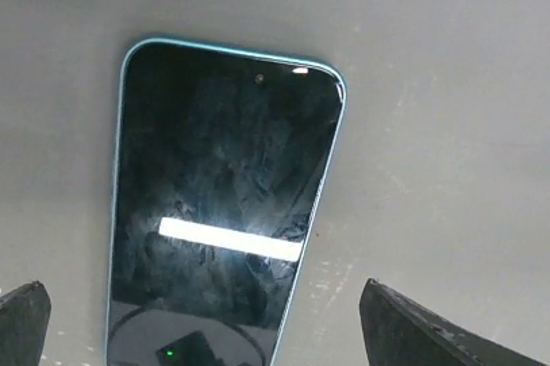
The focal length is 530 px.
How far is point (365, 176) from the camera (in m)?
0.19
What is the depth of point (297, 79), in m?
0.17
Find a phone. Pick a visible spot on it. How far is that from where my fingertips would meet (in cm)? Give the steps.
Where the fingertips would meet: at (204, 294), depth ≈ 14.9 cm
Phone: at (225, 142), depth ≈ 17.9 cm
Ahead = object depth - fingertip depth = 17.9 - 14.9 = 3.0 cm
Right of the fingertips ≈ 0.6 cm
Down from the fingertips ≈ -4.7 cm
Total distance = √(ahead² + right² + down²) = √(3.0² + 0.6² + (-4.7)²) = 5.6 cm
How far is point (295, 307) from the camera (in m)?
0.22
